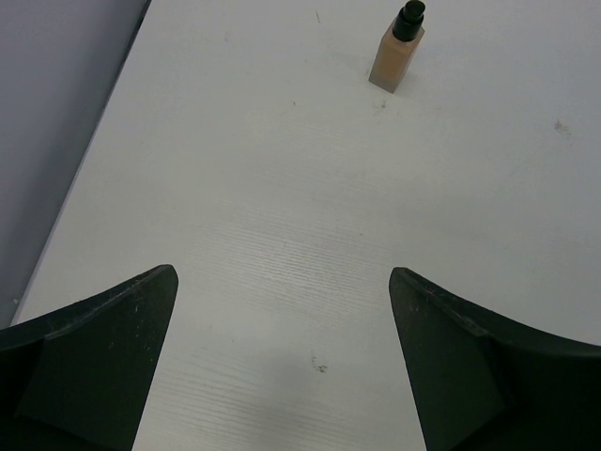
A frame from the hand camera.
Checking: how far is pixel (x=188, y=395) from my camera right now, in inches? 12.7 inches
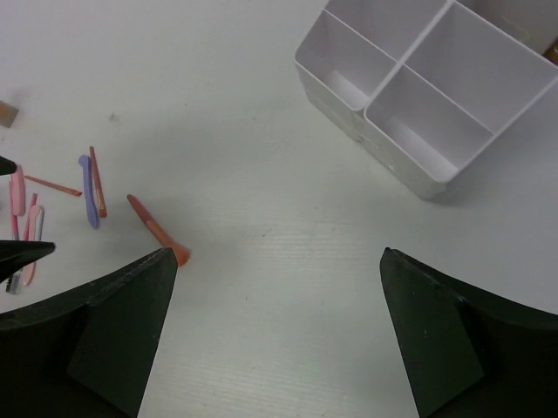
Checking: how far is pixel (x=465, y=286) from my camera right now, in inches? 3.8 inches
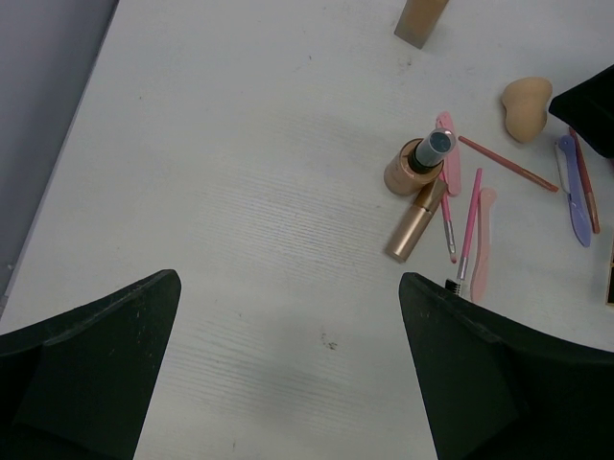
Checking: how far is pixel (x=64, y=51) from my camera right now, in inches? 13.9 inches
